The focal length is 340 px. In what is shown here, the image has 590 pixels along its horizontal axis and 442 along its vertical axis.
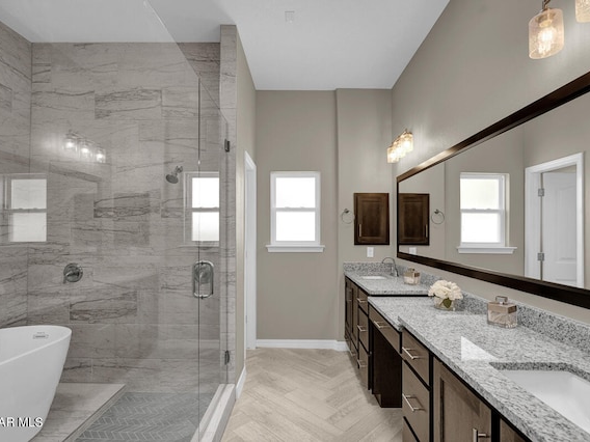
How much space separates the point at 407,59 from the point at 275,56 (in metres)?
1.29

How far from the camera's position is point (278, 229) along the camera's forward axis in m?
4.06

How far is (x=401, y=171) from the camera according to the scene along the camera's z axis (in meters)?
3.61

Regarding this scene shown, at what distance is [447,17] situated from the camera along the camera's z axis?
249cm

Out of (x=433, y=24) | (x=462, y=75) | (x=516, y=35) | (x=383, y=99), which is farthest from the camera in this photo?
(x=383, y=99)

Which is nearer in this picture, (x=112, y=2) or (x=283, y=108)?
(x=112, y=2)

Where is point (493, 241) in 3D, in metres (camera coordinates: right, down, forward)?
(1.12, 0.11, 1.88)

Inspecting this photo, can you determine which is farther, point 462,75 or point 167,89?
point 462,75

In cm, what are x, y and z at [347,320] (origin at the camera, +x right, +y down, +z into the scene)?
(58, 109, 370)

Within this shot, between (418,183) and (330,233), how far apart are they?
125cm

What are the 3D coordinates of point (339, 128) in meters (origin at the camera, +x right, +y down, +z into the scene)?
(0.51, -1.07, 3.89)

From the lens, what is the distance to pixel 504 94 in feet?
6.06

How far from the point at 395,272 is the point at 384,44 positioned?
87.9 inches

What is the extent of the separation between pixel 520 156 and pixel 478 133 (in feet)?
1.53

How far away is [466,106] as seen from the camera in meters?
2.26

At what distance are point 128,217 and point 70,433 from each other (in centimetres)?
71

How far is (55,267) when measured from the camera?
3.11 feet

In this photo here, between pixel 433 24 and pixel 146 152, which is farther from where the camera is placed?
pixel 433 24

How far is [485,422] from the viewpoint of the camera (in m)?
1.00

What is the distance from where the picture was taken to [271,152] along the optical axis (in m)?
3.99

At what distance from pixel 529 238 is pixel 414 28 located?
6.77ft

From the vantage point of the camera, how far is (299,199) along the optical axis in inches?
159

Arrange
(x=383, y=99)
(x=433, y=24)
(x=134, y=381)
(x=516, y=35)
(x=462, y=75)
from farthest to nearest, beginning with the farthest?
(x=383, y=99) > (x=433, y=24) > (x=462, y=75) > (x=516, y=35) > (x=134, y=381)
